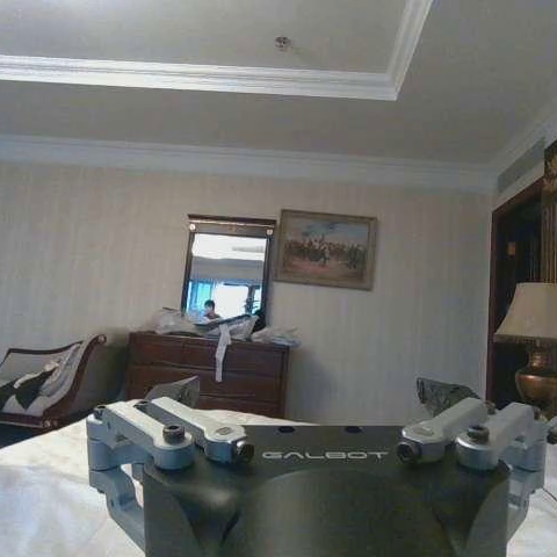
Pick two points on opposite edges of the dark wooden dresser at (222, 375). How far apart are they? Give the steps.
Physical size ≈ 116.3 cm
Endpoints: (127, 365), (285, 382)
Size in pixels = sqrt((285 - 127)^2 + (382 - 365)^2) = 159 px
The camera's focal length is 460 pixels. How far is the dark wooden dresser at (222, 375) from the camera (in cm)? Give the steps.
Depth = focal length * physical size / size in pixels = 460 * 116.3 / 159 = 336.5 cm
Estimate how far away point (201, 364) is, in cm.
327.9
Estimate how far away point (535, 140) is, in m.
3.100
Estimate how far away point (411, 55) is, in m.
2.473
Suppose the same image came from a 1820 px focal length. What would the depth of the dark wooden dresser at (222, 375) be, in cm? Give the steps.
Depth = focal length * physical size / size in pixels = 1820 * 116.3 / 159 = 1331.2 cm
